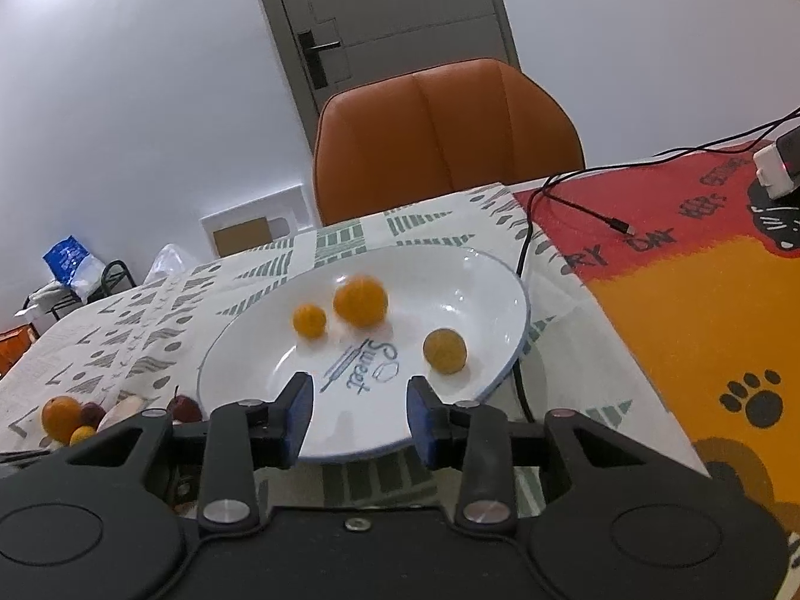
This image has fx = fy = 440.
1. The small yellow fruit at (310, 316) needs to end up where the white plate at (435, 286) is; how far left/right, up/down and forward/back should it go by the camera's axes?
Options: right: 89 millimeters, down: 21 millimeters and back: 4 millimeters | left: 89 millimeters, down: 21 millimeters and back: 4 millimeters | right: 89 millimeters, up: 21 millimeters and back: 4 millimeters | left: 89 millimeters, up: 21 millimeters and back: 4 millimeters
right: 89 millimeters, up: 21 millimeters and back: 4 millimeters
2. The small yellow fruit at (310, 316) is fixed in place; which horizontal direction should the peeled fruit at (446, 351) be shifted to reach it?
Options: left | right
left
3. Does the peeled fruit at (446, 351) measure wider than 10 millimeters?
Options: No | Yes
Yes
